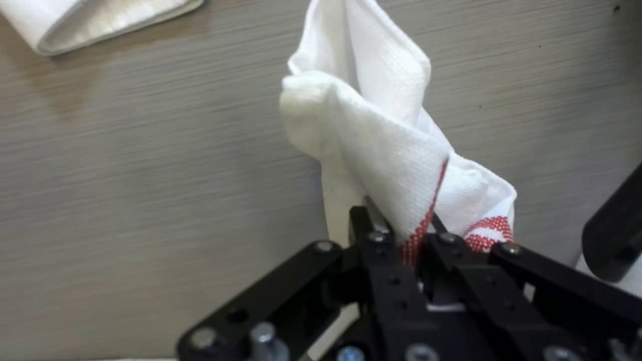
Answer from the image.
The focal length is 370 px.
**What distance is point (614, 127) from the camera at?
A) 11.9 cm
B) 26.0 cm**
B

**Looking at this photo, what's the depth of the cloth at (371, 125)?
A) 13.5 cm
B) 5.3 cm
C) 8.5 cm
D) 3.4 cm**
A

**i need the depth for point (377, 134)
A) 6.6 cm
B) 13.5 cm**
B

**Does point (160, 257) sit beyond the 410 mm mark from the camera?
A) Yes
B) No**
B

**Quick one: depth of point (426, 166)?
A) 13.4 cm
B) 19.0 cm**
A

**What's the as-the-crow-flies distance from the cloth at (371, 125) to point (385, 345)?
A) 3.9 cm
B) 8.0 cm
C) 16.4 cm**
B

